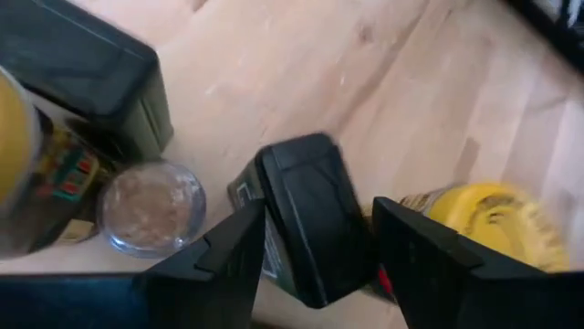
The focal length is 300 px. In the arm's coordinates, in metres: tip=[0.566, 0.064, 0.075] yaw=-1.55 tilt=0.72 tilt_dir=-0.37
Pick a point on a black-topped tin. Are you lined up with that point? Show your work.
Black-topped tin: at (306, 197)
Spot straight below the gripper: (319, 212)
Error right in the image ≈ -0.010 m
Error up in the image ≈ 0.003 m
Image right, in the arm's axes = (cos(yaw), sin(yaw)) = (cos(-1.55), sin(-1.55)) = (0.021, -1.000)
Image up, in the arm's axes = (-sin(yaw), cos(yaw)) = (1.000, 0.021)
Move = error right × image right + error up × image up = -0.010 × (0.021, -1.000) + 0.003 × (1.000, 0.021) = (0.003, 0.010) m
Goal = tip + move = (0.566, 0.064) + (0.003, 0.010) = (0.569, 0.074) m
Length of the move = √(0.003² + 0.010²) = 0.010 m
Lined up (within 0.02 m)? 0.010 < 0.02, so yes
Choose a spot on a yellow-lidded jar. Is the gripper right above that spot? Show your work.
Yellow-lidded jar: at (493, 224)
Spot straight below the gripper: (319, 212)
Error right in the image ≈ 0.040 m
Error up in the image ≈ -0.006 m
Image right, in the arm's axes = (cos(yaw), sin(yaw)) = (cos(-1.55), sin(-1.55)) = (0.021, -1.000)
Image up, in the arm's axes = (-sin(yaw), cos(yaw)) = (1.000, 0.021)
Move = error right × image right + error up × image up = 0.040 × (0.021, -1.000) + (-0.006) × (1.000, 0.021) = (-0.005, -0.040) m
Goal = tip + move = (0.566, 0.064) + (-0.005, -0.040) = (0.561, 0.024) m
Length of the move = √((-0.005)² + (-0.040)²) = 0.040 m
Lined up (within 0.02 m)? 0.040 ≥ 0.02, so no
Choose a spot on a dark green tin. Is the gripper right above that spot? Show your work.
Dark green tin: at (91, 74)
Spot straight below the gripper: (319, 212)
Error right in the image ≈ -0.077 m
Error up in the image ≈ 0.036 m
Image right, in the arm's axes = (cos(yaw), sin(yaw)) = (cos(-1.55), sin(-1.55)) = (0.021, -1.000)
Image up, in the arm's axes = (-sin(yaw), cos(yaw)) = (1.000, 0.021)
Move = error right × image right + error up × image up = -0.077 × (0.021, -1.000) + 0.036 × (1.000, 0.021) = (0.034, 0.078) m
Goal = tip + move = (0.566, 0.064) + (0.034, 0.078) = (0.600, 0.142) m
Length of the move = √(0.034² + 0.078²) = 0.085 m
Lined up (within 0.02 m)? 0.085 ≥ 0.02, so no
